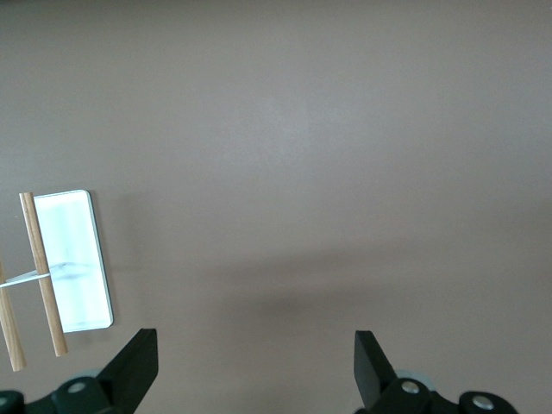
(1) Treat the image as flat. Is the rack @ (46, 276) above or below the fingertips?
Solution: above
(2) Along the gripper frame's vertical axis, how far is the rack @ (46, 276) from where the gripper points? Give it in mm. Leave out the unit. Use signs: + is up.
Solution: -57
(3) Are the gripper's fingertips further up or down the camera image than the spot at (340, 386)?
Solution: up
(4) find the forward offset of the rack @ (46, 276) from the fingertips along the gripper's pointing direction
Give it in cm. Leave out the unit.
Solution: 29.7
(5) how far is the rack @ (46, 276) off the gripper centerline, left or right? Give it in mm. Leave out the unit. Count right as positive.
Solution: -318
